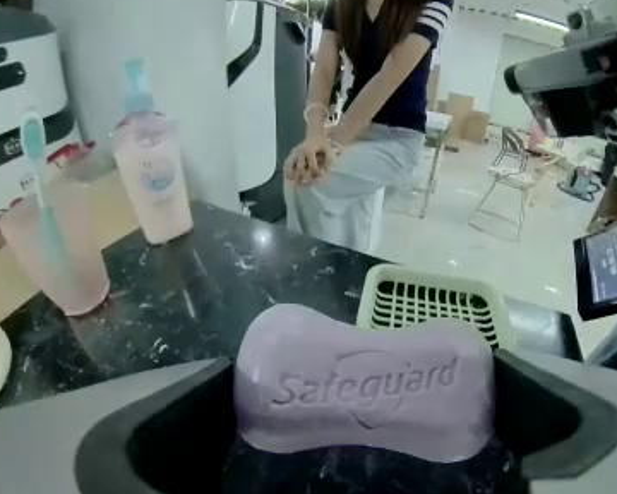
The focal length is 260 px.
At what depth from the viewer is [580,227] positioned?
6.068ft

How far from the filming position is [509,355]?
74mm

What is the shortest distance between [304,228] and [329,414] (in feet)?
2.13

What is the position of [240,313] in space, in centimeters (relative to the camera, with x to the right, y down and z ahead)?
(-5.7, 5.4, 21.4)

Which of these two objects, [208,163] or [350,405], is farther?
[208,163]

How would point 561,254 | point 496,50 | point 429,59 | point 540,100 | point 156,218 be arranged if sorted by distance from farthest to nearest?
point 496,50 > point 561,254 > point 429,59 > point 156,218 > point 540,100

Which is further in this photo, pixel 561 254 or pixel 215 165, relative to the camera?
pixel 561 254

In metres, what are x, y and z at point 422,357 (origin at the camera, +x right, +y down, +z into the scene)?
(0.039, 0.041, 0.083)

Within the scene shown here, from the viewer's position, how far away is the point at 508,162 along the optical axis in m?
3.18

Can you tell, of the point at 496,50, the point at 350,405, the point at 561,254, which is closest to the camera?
the point at 350,405

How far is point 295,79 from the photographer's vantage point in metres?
1.12

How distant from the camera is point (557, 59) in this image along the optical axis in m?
0.11

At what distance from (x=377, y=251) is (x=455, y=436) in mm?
1681

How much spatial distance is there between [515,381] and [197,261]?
0.28 metres

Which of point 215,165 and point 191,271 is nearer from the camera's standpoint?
point 191,271

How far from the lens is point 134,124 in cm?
22.2

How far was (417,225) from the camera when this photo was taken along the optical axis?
1.95 metres

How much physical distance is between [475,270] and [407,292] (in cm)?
163.7

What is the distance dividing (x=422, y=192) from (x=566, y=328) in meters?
2.44

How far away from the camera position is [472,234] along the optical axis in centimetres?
182.8

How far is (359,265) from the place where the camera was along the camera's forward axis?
259 millimetres

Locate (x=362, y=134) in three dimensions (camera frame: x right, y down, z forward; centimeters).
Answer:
(15.3, -33.6, 71.4)

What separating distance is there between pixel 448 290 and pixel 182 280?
25.2 centimetres
